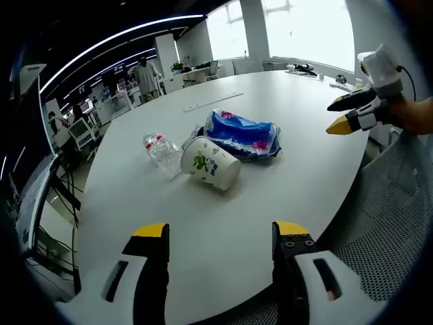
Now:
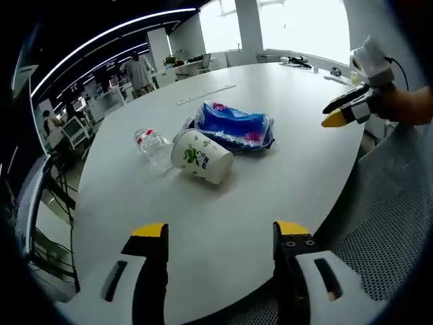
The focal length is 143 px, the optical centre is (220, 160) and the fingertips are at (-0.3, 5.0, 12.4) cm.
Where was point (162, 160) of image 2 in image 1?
[171, 166]
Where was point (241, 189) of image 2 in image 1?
[247, 195]
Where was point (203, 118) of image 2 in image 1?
[212, 126]
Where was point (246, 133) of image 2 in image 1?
[254, 142]
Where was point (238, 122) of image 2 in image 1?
[246, 130]
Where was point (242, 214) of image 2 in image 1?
[247, 220]
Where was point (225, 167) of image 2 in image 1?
[233, 174]
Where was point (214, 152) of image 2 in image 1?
[223, 160]
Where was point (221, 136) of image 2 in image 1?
[229, 144]
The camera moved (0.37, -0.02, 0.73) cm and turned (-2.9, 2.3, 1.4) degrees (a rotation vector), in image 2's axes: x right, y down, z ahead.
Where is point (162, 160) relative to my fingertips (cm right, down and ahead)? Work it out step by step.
Match in image 1: (171, 166)
Lens distortion: small
Without the rotation = (171, 166) rotated by (2.9, -2.3, -1.4) degrees = (165, 160)
Shift in x = 165 - 162 = 3 px, too small to triangulate
Depth by eye ≈ 27.7 cm
Right of the camera ≈ -12.0 cm
Down from the camera ≈ 0.0 cm
Offset = (right, down, depth) - fingertips = (-12.0, 0.0, 27.7) - (-0.3, 5.0, 12.4) = (-11.7, -5.0, 15.3) cm
Between the fingers? no
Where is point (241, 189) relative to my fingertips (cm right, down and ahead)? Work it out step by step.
Match in image 1: (247, 195)
Lens distortion: small
Without the rotation = (247, 195) rotated by (2.9, -2.3, -1.4) degrees = (242, 187)
Shift in y = 187 - 189 = -2 px, too small to triangulate
Depth by eye ≈ 21.3 cm
Right of the camera = (x - centre x) × depth / focal length = (241 - 220) × 21.3 / 143 = 3.1 cm
Down from the camera = (y - centre y) × depth / focal length = (189 - 160) × 21.3 / 143 = 4.3 cm
Offset = (right, down, depth) - fingertips = (3.1, 4.3, 21.3) - (-0.3, 5.0, 12.4) = (3.4, -0.7, 8.9) cm
Between the fingers? no
